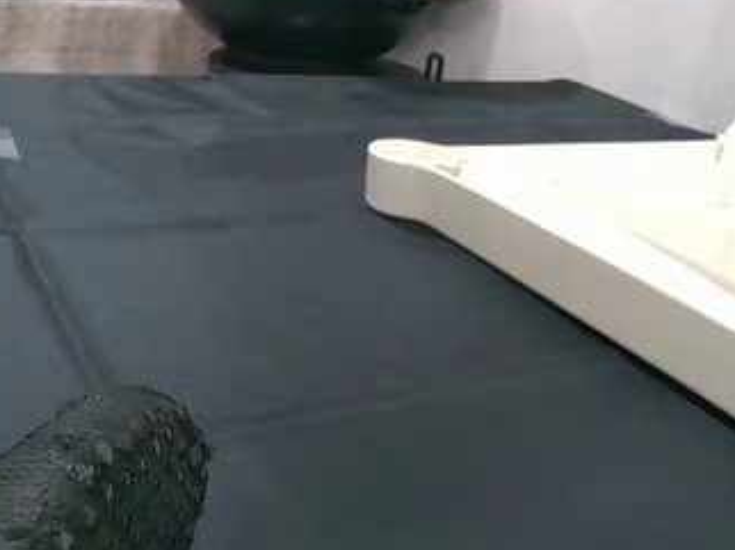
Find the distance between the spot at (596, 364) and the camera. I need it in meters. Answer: 0.401 m
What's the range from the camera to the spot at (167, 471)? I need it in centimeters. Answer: 9.1 cm
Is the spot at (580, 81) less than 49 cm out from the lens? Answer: No
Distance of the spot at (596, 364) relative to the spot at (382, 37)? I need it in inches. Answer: 29.8 in
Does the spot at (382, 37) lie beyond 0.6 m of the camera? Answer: Yes
